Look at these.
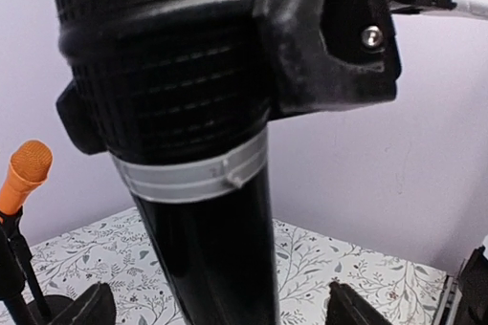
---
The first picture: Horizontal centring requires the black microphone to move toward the right.
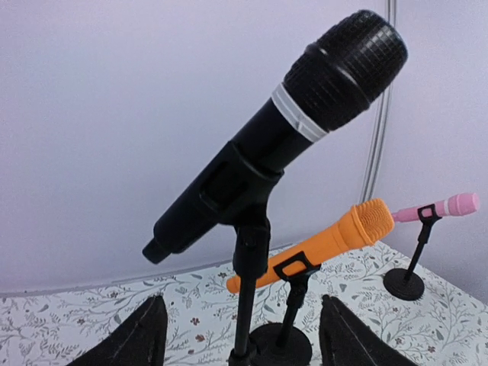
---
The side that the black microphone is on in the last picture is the right.
